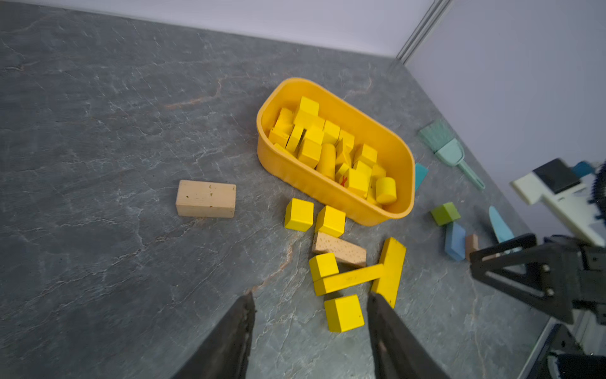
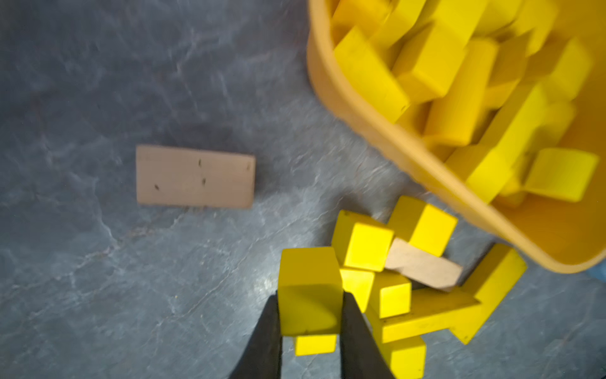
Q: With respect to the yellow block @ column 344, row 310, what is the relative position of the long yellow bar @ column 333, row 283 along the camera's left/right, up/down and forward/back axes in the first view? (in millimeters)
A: Left 10 millimeters; up 23 millimeters; forward 10 millimeters
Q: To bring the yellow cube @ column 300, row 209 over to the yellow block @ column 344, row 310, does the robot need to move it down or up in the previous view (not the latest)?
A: Down
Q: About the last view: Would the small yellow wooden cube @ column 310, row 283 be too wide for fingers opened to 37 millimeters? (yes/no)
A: No
